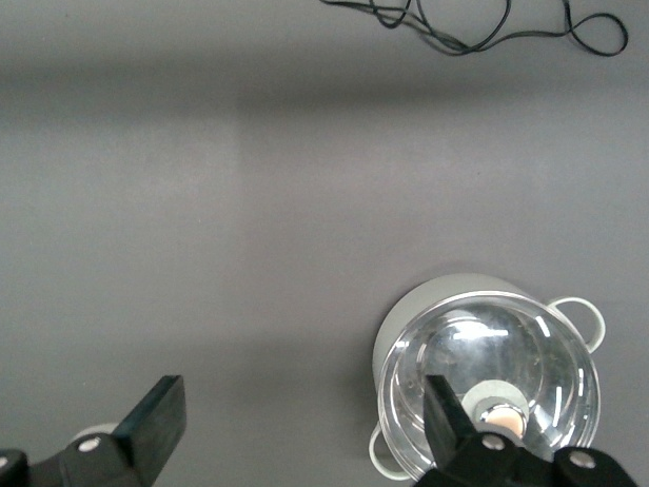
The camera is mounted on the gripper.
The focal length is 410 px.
What's the z-distance of the spot at (x=353, y=164) from the camera? Report lengths in mm. Somewhere near 577 millimetres.
If I'm looking through this camera, how far away is the spot at (x=598, y=12)? Report lengths in mm. Roughly 539 millimetres from the viewpoint.
how far away is the spot at (x=253, y=450) from the camera in this shot
Report lengths in mm. The camera is 613 millimetres from the spot at (x=253, y=450).
What is the depth value of the spot at (x=154, y=127)? Report lengths in mm. 597 millimetres.
What's the depth to the spot at (x=350, y=265)? Report lengths in mm. About 585 millimetres.
Guess how far the spot at (x=271, y=98) is from the lens. Report lengths in mm. 581 millimetres, roughly.
Next, the distance between the spot at (x=253, y=450) and the spot at (x=154, y=127). Report lengths in mm. I'd say 507 millimetres.
how far away is the spot at (x=430, y=100) from the camera in this shot
Report lengths in mm. 563 millimetres.
